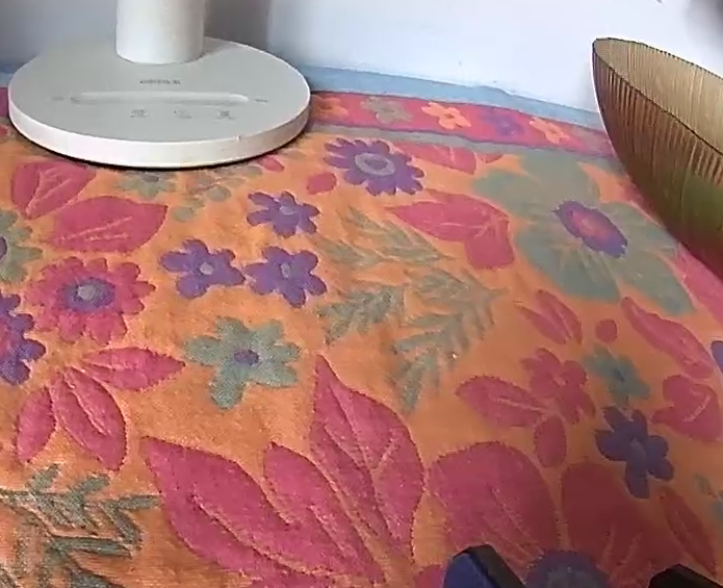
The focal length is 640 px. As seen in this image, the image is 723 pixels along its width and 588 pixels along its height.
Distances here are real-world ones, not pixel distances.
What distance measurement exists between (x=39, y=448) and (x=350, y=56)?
0.375 m

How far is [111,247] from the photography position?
0.703 feet

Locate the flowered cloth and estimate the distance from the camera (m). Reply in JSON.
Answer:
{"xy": [181, 400], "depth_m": 0.168}

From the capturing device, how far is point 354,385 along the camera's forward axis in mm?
187

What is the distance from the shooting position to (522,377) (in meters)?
0.211

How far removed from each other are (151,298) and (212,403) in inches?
1.94

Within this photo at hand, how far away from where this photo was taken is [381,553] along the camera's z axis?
14.6cm

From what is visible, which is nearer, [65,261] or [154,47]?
[65,261]

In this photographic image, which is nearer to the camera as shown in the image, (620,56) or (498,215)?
(498,215)

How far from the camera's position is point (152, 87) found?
0.299 metres

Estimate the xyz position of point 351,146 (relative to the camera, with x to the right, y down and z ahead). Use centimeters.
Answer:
(-0.3, -7.4, 31.9)

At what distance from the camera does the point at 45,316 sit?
0.180m

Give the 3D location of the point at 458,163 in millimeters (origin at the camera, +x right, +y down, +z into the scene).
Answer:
(53, -68, 330)

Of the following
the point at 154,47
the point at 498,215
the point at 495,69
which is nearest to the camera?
the point at 498,215

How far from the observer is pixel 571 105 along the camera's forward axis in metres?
0.507

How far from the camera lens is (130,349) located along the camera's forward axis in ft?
0.584

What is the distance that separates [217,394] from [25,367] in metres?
0.056

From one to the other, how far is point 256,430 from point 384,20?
0.356 metres
